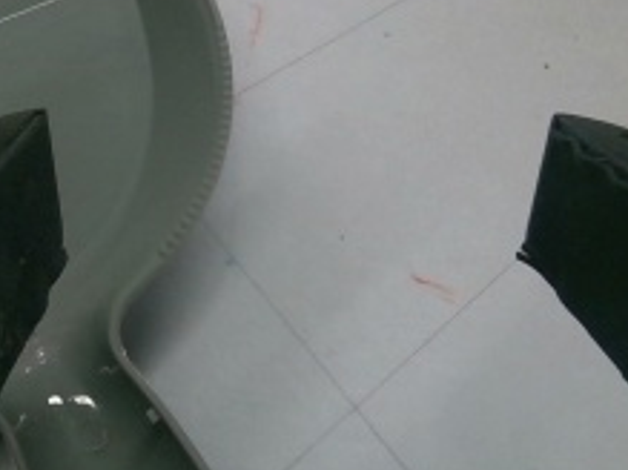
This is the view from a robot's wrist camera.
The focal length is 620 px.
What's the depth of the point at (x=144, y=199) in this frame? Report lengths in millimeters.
About 169 millimeters.
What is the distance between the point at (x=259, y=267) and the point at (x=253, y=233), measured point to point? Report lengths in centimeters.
I get 1.0 centimeters.
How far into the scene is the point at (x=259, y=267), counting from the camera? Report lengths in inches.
Close to 6.7 inches.
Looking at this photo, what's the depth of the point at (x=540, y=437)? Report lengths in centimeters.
The camera is 16.8 centimeters from the point at (x=540, y=437).
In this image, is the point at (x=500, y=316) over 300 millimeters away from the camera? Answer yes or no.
No
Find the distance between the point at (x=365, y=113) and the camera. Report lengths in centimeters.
About 19.8 centimeters.
